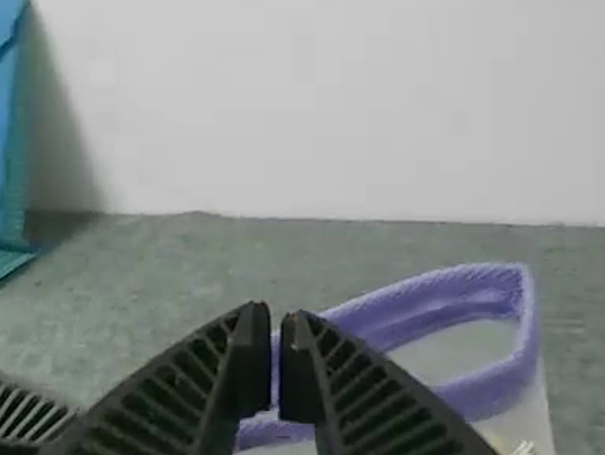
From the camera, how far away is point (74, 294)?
23.11 inches

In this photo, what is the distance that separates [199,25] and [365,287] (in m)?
0.25

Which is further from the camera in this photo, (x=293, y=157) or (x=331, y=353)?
(x=293, y=157)

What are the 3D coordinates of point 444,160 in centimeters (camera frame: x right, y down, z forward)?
(11.5, -5.4, 56.7)

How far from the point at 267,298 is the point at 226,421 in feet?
1.40

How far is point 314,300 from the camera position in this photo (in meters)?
0.53

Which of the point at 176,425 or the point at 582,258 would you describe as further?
the point at 582,258

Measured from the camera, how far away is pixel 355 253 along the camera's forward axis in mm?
572

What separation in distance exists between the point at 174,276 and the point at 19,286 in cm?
13.7

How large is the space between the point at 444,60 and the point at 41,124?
1.271 feet

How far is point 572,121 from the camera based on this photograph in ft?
1.70

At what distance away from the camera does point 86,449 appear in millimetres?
92

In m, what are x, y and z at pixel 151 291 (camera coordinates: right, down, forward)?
(-0.120, 0.050, 0.573)

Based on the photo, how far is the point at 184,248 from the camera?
0.63 meters

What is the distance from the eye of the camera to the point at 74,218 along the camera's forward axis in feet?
2.34

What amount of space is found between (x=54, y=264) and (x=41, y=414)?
48.0cm

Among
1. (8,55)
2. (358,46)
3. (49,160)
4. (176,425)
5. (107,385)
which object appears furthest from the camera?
(49,160)

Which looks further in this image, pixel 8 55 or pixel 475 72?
pixel 8 55

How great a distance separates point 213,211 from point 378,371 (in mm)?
565

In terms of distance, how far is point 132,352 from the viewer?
507 millimetres

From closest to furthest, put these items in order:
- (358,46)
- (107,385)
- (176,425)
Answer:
(176,425)
(107,385)
(358,46)

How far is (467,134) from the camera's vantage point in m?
0.55

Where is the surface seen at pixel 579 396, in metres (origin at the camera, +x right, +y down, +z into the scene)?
(0.156, 0.095, 0.401)
